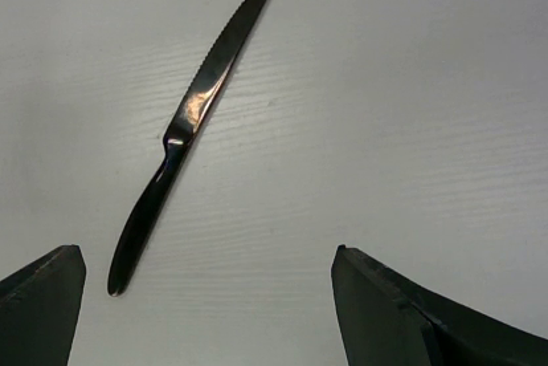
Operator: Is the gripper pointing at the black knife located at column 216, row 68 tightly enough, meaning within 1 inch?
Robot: No.
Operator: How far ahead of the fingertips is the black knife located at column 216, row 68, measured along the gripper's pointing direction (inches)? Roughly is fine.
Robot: Around 7 inches.
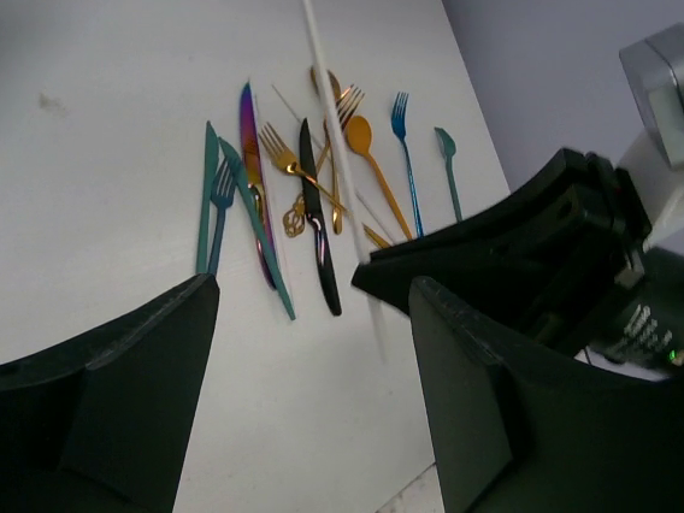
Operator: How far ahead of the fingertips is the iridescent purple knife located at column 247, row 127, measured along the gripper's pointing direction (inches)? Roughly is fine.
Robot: Around 12 inches.
